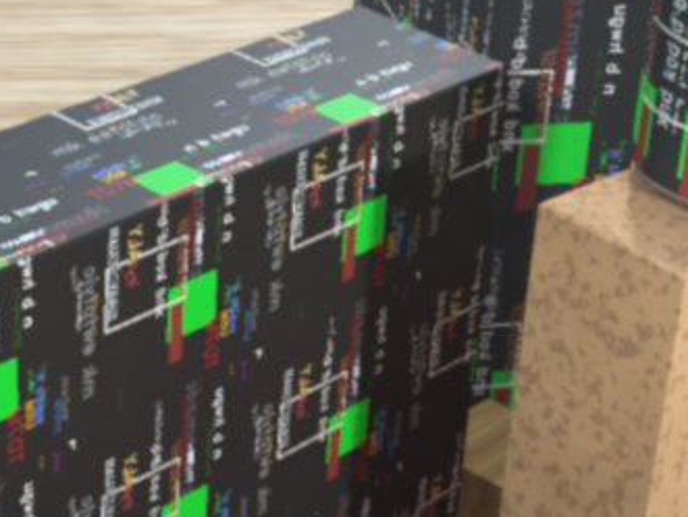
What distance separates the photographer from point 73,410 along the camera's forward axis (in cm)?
51.5

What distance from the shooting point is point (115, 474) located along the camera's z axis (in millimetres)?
535

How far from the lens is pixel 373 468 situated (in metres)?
0.62

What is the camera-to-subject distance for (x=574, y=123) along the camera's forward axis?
2.429 ft

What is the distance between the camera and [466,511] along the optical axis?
71.4 centimetres

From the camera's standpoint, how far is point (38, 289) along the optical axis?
1.610 ft

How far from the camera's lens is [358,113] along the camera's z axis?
1.849 feet
